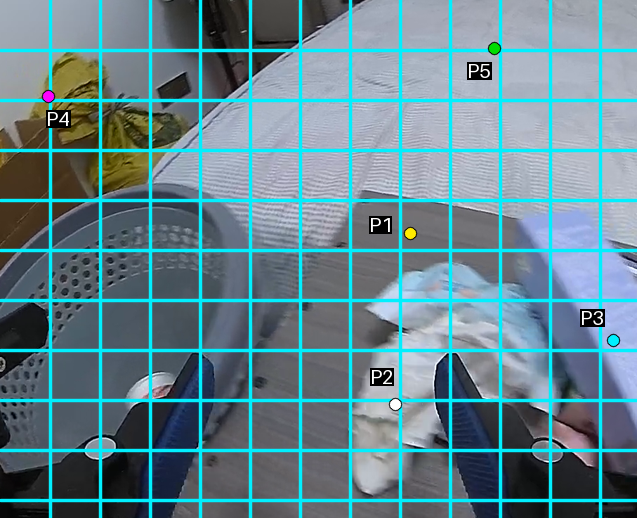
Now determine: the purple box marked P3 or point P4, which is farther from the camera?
point P4
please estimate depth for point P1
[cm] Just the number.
30
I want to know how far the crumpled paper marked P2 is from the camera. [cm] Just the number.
18
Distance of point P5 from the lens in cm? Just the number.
74
